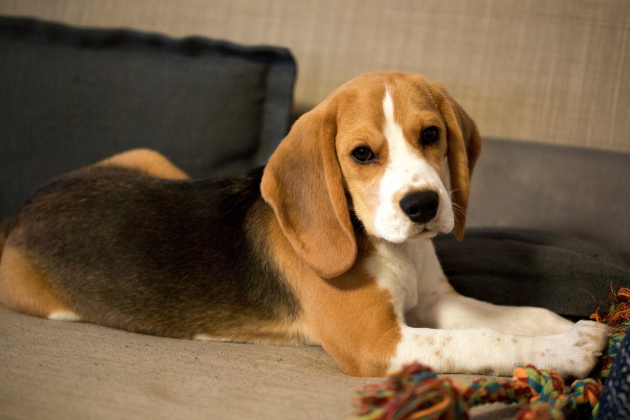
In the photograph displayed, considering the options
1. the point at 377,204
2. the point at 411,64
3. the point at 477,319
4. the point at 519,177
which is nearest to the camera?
the point at 377,204

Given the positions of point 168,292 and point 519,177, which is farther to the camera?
point 519,177

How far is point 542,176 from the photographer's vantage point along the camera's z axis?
3102 mm

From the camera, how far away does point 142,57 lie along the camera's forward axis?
11.2ft

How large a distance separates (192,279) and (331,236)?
2.03 feet

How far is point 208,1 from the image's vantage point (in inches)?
155

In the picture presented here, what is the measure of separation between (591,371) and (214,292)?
1337 millimetres

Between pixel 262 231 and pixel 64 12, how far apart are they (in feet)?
9.30

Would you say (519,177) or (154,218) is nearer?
(154,218)

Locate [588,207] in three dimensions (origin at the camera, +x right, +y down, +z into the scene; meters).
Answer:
(1.44, -0.01, 3.02)

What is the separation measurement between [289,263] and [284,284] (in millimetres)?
84

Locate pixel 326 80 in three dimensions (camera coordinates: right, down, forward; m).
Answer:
(0.08, -0.85, 3.77)

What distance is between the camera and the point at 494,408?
5.15 feet

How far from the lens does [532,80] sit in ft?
11.7

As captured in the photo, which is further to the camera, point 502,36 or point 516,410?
point 502,36

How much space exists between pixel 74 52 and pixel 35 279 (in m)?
1.65

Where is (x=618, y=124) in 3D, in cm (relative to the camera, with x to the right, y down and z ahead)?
(184, -52, 348)

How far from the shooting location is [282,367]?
1904 millimetres

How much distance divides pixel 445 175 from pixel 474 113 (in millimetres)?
1613

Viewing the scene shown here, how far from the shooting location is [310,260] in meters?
2.00

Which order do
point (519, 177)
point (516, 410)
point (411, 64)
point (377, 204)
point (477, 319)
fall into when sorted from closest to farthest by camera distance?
point (516, 410)
point (377, 204)
point (477, 319)
point (519, 177)
point (411, 64)

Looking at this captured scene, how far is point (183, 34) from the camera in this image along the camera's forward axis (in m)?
3.98

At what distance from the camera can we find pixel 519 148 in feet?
10.5
